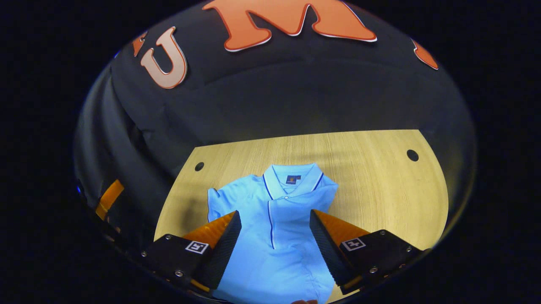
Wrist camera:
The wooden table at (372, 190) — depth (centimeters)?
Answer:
27.6 centimeters
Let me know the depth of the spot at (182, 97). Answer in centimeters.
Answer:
38.6 centimeters
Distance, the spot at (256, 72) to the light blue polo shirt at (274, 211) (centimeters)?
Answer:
41.4 centimeters
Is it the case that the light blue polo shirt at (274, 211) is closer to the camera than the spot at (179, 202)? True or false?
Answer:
true
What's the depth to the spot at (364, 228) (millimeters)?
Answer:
213 millimeters
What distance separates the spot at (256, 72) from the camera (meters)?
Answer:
0.295 meters
